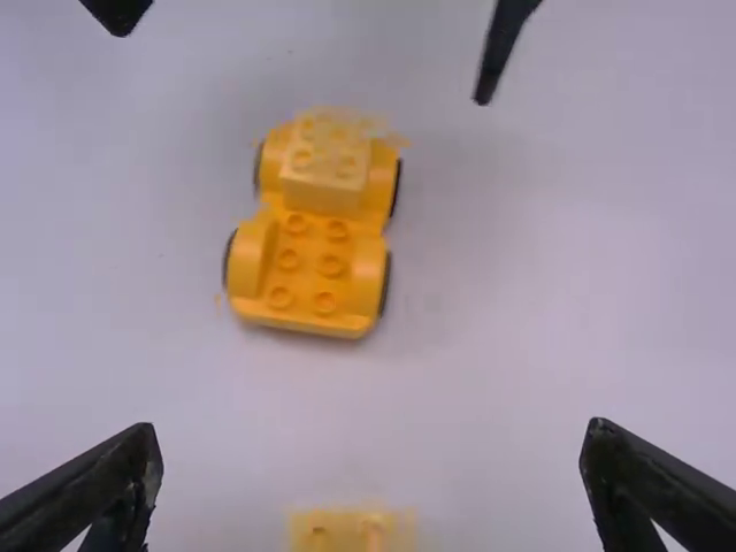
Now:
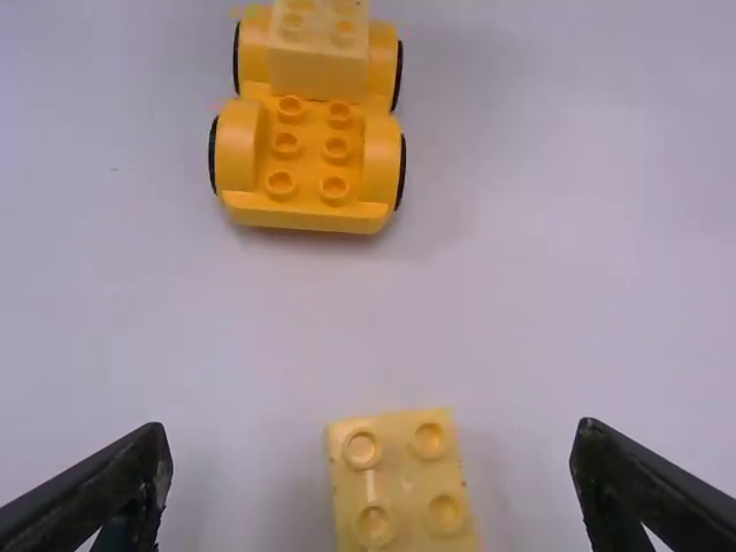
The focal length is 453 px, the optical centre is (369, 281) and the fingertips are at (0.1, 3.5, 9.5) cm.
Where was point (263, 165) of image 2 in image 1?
[268, 276]
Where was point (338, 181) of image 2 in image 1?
[328, 295]
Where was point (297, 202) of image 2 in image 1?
[292, 312]
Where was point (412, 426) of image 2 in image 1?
[358, 525]
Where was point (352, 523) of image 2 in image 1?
out of view
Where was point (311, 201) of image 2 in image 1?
[304, 312]
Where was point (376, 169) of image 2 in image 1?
[360, 287]
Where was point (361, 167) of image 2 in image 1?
[349, 283]
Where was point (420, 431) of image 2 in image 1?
[365, 530]
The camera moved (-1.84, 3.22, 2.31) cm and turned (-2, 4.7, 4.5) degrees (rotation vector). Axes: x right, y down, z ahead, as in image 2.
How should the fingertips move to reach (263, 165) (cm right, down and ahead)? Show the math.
Match in image 1: (268, 276)
Lens distortion: small
With the camera's turn undone = (268, 276) rotated by (2, -4.7, -4.5) degrees = (227, 270)
Shift in y = 270 - 165 = 105 px
Pixels from centre = 270 - 281 = -11 px
Depth = (focal length × move down - pixels from centre × move ahead) / shift = (453 × 3.22 - (-11) × 2.31) / 105 = (1458.66 - (-25.41)) / 105 = 1484.07 / 105 = 14.1 cm
Right of the camera = (x - centre x) × depth / focal length = (263 - 369) × 14.1 / 453 = -3.3 cm
Down from the camera = (y - centre y) × depth / focal length = (165 - 281) × 14.1 / 453 = -3.6 cm
Offset = (right, down, depth) - fingertips = (-3.3, -3.6, 14.1) - (0.1, 3.5, 9.5) = (-3.4, -7.1, 4.6) cm
Between the fingers? no
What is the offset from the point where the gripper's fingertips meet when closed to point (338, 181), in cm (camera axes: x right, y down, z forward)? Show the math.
Match in image 1: (328, 295)
Lens distortion: small
With the camera's turn undone = (328, 295) rotated by (2, -4.7, -4.5) degrees = (291, 284)
Shift in y = 284 - 181 = 103 px
Pixels from centre = 284 - 281 = 3 px
Depth = (focal length × move down - pixels from centre × move ahead) / shift = (453 × 3.22 - 3 × 2.31) / 103 = (1458.66 - 6.93) / 103 = 1451.73 / 103 = 14.1 cm
Right of the camera = (x - centre x) × depth / focal length = (338 - 369) × 14.1 / 453 = -1.0 cm
Down from the camera = (y - centre y) × depth / focal length = (181 - 281) × 14.1 / 453 = -3.1 cm
Offset = (right, down, depth) - fingertips = (-1.0, -3.1, 14.1) - (0.1, 3.5, 9.5) = (-1.1, -6.6, 4.6) cm
Between the fingers? no
